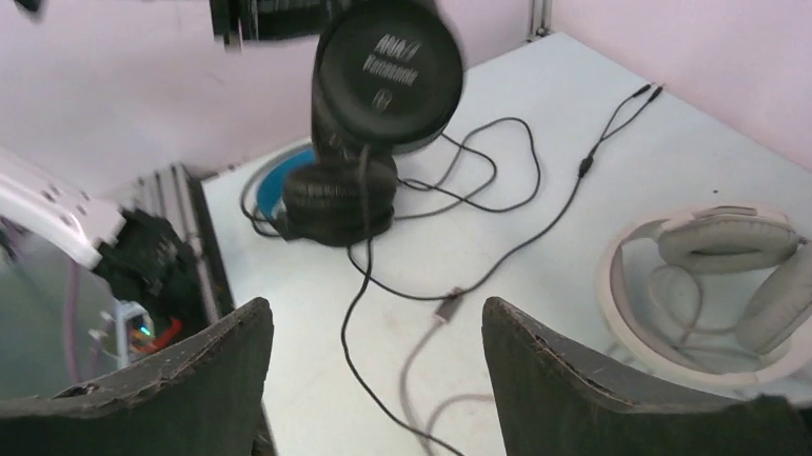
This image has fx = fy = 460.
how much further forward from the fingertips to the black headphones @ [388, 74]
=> 4.0 in.
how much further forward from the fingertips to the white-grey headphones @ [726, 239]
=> 7.8 in.
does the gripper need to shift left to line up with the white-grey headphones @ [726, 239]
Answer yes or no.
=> No.
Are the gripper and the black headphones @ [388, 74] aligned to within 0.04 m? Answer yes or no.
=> Yes.
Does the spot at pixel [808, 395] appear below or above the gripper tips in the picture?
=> Below.
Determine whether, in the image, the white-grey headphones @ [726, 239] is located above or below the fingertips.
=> Above.
